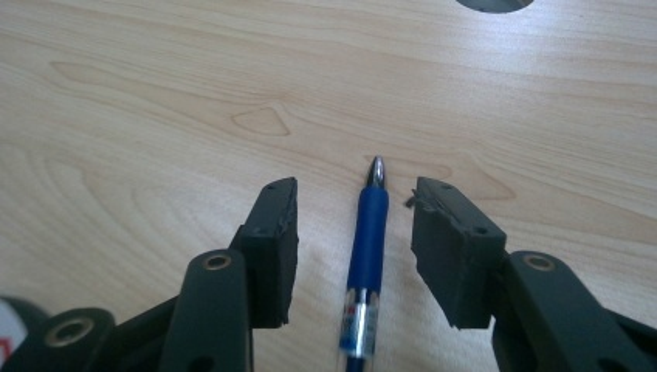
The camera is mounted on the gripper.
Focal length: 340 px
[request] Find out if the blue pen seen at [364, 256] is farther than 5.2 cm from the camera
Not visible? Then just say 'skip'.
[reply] Yes.
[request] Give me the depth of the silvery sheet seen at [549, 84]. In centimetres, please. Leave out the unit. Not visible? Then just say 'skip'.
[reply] skip
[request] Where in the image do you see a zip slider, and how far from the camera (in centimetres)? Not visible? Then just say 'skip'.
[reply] skip
